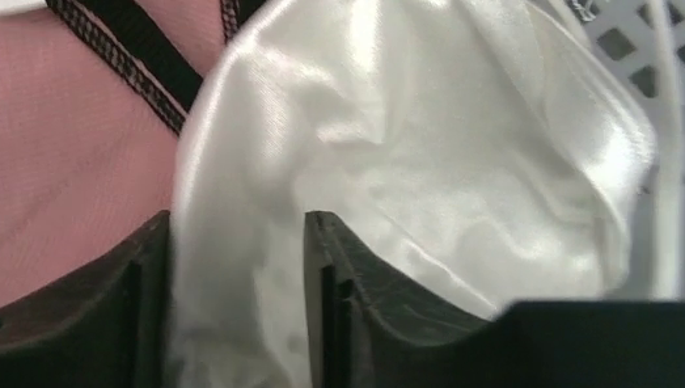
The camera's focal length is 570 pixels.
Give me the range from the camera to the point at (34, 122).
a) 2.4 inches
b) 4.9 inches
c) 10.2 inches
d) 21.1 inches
b)
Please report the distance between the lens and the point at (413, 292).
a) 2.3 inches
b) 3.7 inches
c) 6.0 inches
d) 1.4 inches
b)
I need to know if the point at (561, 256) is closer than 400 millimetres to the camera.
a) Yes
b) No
a)
